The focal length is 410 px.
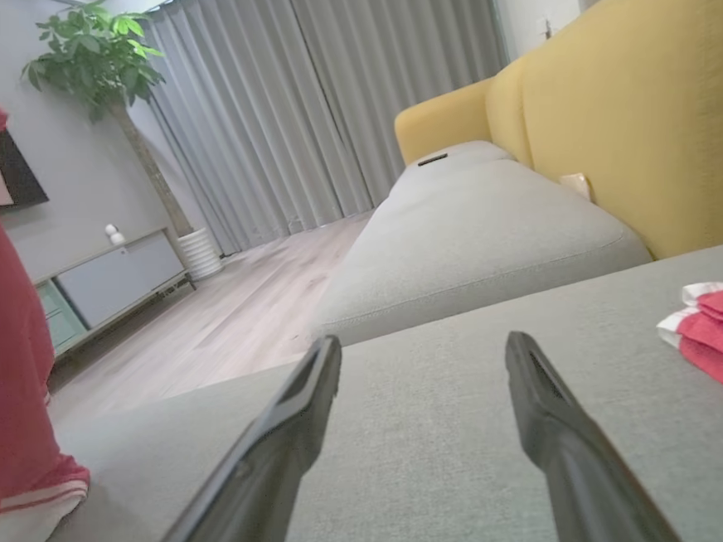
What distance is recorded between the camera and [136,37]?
3.35m

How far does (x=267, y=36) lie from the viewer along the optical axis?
3.66 metres

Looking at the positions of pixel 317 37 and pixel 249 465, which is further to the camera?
pixel 317 37

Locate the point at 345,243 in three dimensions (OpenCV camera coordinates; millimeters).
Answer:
(-105, -189, 2934)

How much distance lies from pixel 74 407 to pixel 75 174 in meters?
1.86

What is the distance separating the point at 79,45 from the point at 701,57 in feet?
11.60

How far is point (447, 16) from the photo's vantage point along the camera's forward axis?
11.047 ft

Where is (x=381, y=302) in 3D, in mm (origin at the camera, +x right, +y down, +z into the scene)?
(33, 51, 645)

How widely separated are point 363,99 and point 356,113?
13.0 cm

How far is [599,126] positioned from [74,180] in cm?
328.2

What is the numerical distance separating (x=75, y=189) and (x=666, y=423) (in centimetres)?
354.0

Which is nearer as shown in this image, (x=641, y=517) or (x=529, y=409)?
(x=641, y=517)

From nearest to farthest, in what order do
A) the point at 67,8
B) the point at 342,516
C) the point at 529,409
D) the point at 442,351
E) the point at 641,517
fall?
the point at 641,517 → the point at 529,409 → the point at 342,516 → the point at 442,351 → the point at 67,8

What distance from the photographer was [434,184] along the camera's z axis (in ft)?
4.35

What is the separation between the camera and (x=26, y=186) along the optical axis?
2606 mm

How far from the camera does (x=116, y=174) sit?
3.38m

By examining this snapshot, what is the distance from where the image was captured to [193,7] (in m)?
3.70

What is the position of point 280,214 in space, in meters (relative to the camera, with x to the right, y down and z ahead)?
(-0.761, -0.535, 4.155)

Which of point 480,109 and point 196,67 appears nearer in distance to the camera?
point 480,109

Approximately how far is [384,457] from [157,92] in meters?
4.45

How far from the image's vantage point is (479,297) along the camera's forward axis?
0.59m

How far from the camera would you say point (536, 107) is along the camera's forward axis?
1.24 m

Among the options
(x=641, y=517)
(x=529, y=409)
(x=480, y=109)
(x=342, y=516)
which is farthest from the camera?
(x=480, y=109)
